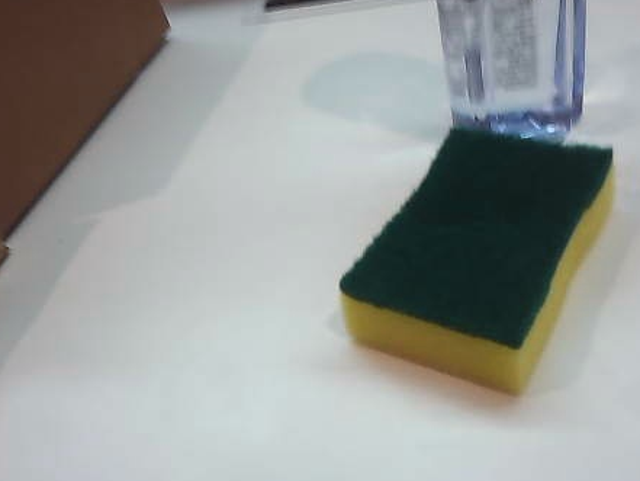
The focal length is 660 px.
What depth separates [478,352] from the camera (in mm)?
215

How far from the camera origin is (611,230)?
10.39 inches

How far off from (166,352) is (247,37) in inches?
11.39

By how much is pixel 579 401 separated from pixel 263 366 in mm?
116

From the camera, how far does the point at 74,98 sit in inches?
16.39

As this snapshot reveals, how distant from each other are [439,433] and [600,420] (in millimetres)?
51

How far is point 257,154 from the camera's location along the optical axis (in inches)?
14.61

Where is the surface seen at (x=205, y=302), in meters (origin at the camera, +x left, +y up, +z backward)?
(0.051, -0.028, -0.292)

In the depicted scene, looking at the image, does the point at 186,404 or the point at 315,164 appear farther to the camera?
the point at 315,164

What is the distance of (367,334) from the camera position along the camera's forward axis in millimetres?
244

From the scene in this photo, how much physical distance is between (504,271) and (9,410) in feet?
0.672

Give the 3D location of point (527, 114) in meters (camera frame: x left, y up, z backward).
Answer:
(-0.094, 0.057, -0.299)

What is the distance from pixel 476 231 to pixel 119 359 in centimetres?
15.6

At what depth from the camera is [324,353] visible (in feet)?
0.833

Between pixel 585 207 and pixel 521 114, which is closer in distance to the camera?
pixel 585 207

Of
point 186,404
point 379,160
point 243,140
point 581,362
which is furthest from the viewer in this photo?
point 243,140

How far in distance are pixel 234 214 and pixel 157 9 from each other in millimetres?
243

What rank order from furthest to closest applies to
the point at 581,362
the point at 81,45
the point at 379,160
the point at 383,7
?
the point at 383,7
the point at 81,45
the point at 379,160
the point at 581,362

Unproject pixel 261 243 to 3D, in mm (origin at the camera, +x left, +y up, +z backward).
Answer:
(27, -1, -312)

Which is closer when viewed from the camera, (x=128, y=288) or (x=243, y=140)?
(x=128, y=288)

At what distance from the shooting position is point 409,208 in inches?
10.25

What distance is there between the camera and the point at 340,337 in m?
0.258

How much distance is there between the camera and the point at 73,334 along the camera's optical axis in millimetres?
298
